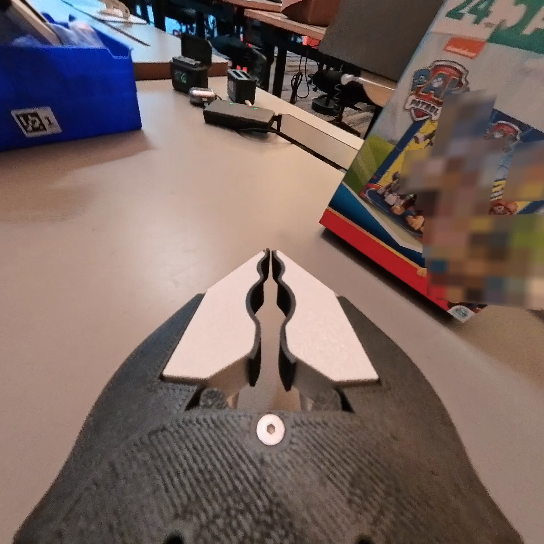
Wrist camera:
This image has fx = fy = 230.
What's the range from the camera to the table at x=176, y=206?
283 millimeters
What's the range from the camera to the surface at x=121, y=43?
322 millimeters
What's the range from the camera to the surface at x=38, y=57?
263 millimeters
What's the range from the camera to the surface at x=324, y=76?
1746 millimeters
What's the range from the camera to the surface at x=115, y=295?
198 millimeters
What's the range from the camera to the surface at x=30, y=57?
259 millimeters
